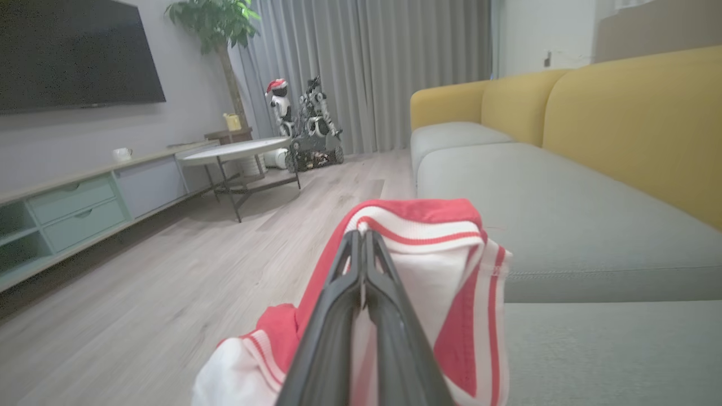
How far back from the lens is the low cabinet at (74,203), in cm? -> around 137.9 cm
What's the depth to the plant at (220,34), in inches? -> around 106.0 in
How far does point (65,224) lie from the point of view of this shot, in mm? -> around 1339 mm
